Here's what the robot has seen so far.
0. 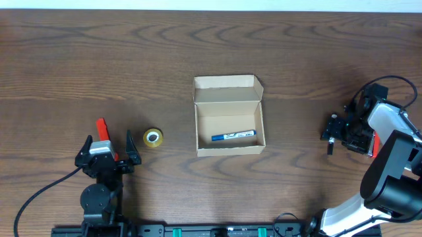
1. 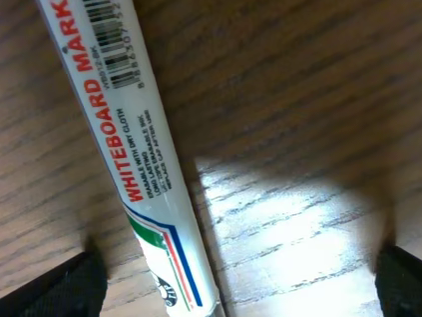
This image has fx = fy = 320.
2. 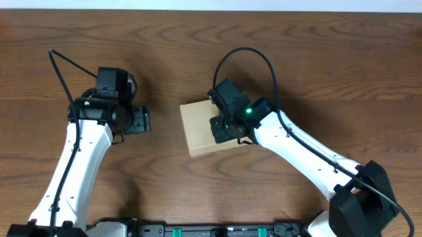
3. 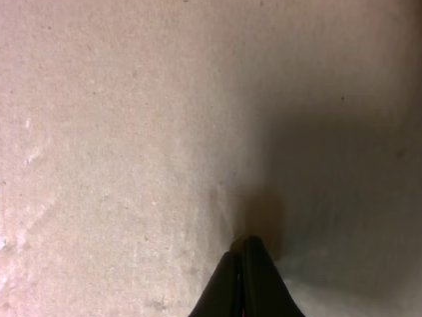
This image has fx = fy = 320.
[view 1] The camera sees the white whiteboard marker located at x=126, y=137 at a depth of 2.6 inches.
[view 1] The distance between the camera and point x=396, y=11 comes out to 2.4 inches.
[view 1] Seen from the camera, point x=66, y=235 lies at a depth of 3.8 inches.
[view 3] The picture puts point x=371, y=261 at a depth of 3.5 inches.
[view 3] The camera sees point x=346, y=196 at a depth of 3.5 inches.
